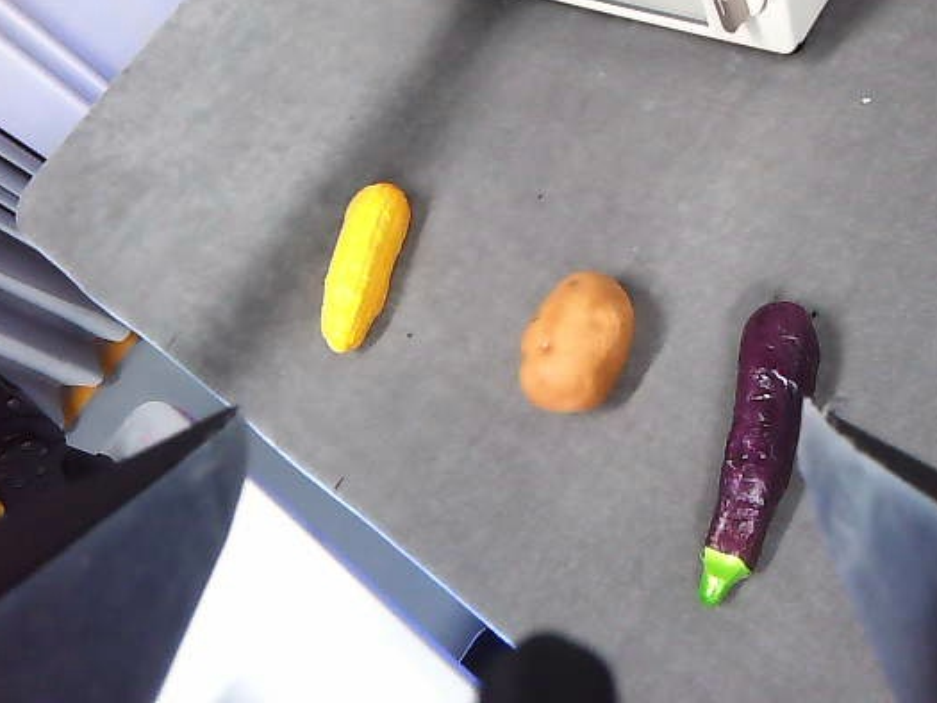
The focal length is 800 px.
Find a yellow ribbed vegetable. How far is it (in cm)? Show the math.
Pixel: (375, 222)
Edge pixels: (336, 349), (388, 184)
Size in pixels = √((388 − 336)² + (349 − 184)²) = 173 px
True size ≈ 13.0 cm
Depth = focal length × true size ÷ size in pixels = 800 × 13.0 ÷ 173 = 60.1 cm
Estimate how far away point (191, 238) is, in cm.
71.3
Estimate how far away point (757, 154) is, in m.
0.544
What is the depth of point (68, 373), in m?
1.631
